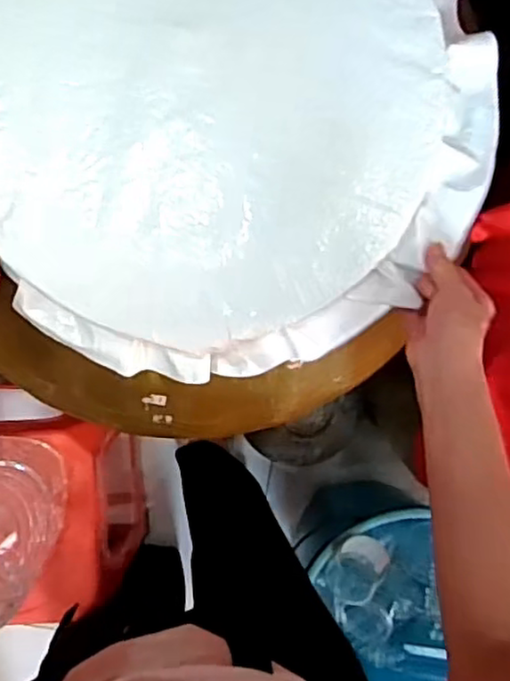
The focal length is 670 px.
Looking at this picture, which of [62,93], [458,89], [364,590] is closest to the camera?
[62,93]

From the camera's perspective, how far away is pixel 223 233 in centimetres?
50.7

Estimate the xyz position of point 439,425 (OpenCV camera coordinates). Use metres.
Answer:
(0.133, 0.063, 0.502)

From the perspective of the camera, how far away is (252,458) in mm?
1304

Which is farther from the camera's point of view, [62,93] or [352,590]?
[352,590]

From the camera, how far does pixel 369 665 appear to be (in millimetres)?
1128

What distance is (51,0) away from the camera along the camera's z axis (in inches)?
18.96

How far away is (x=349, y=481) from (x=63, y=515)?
648 mm

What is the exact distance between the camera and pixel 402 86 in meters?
0.515

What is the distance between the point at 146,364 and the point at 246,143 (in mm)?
200

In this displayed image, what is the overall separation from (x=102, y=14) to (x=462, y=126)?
301mm

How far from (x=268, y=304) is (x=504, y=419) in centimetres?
30.2

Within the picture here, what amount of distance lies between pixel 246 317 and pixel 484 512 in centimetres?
21.4

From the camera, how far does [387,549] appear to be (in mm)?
1058

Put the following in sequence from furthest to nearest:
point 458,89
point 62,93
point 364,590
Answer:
1. point 364,590
2. point 458,89
3. point 62,93

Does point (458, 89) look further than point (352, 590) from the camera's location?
No

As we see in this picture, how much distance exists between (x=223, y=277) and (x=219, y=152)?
92 mm

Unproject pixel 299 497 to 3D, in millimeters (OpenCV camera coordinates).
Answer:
(86, 310, 1321)

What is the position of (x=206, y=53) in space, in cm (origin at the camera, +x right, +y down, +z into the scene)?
(-3.7, -21.1, 50.1)

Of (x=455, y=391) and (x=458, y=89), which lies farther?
(x=458, y=89)

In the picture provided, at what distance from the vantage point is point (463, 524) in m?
0.463

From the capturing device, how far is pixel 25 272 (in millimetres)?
500

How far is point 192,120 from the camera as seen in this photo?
1.639ft
